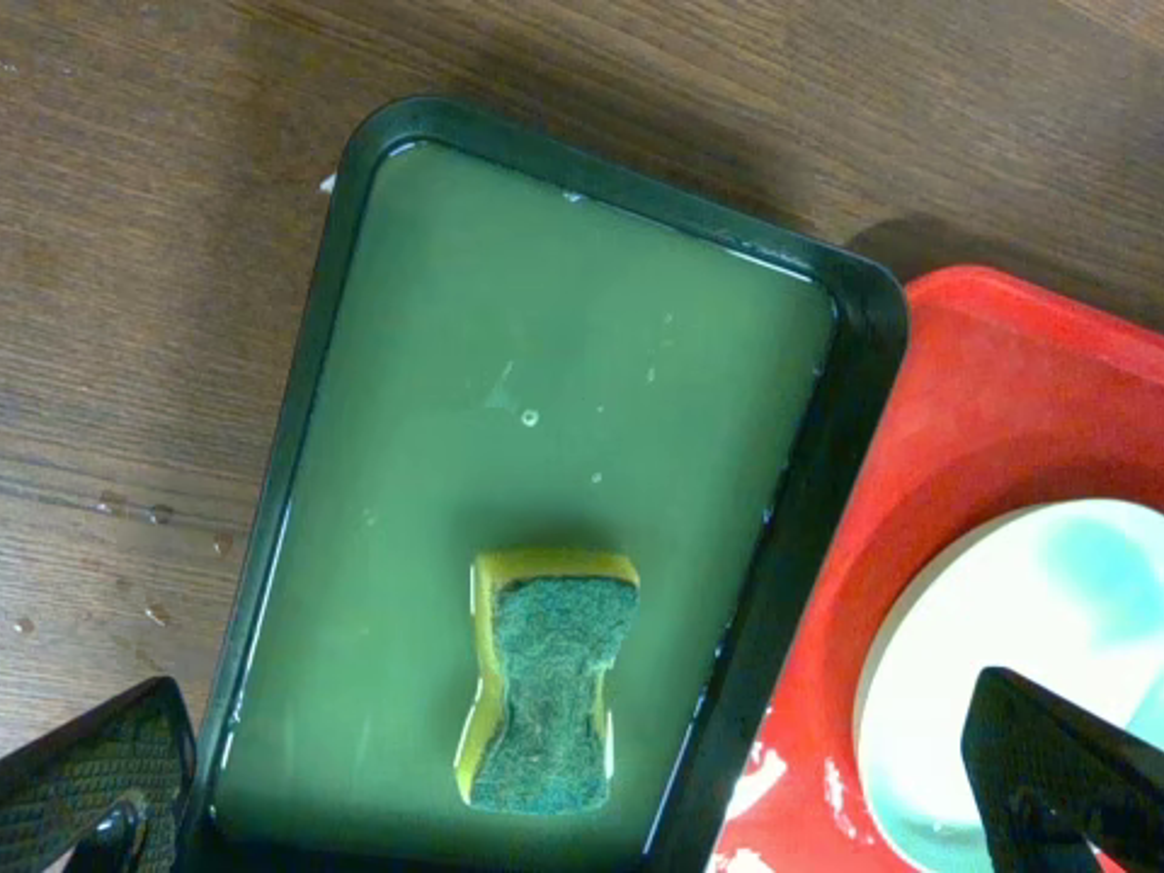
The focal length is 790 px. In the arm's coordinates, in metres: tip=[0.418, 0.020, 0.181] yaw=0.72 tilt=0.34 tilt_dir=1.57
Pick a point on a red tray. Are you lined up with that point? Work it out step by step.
Red tray: pixel (1053, 403)
Where the gripper would land: (458, 428)
Offset right in the image ≈ 0.251 m
Offset up in the image ≈ 0.002 m
Image right, in the arm's axes = (cos(yaw), sin(yaw)) = (cos(0.72), sin(0.72)) = (0.752, 0.659)
Image up, in the arm's axes = (-sin(yaw), cos(yaw)) = (-0.659, 0.752)
Move = offset right × image right + offset up × image up = 0.251 × (0.752, 0.659) + 0.002 × (-0.659, 0.752) = (0.187, 0.167) m
New position = tip + move = (0.418, 0.020) + (0.187, 0.167) = (0.605, 0.187) m
Length of the move = √(0.187² + 0.167²) = 0.251 m
Lined up (within 0.02 m)? 0.251 ≥ 0.02, so no
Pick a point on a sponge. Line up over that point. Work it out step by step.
Sponge: pixel (558, 595)
Where the gripper would land: (458, 428)
Offset right in the image ≈ 0.030 m
Offset up in the image ≈ -0.053 m
Image right, in the arm's axes = (cos(yaw), sin(yaw)) = (cos(0.72), sin(0.72)) = (0.752, 0.659)
Image up, in the arm's axes = (-sin(yaw), cos(yaw)) = (-0.659, 0.752)
Move = offset right × image right + offset up × image up = 0.030 × (0.752, 0.659) + (-0.053) × (-0.659, 0.752) = (0.057, -0.020) m
New position = tip + move = (0.418, 0.020) + (0.057, -0.020) = (0.475, 0.000) m
Length of the move = √(0.057² + (-0.020)²) = 0.060 m
Lined up before moving (within 0.02 m)? 0.060 ≥ 0.02, so no
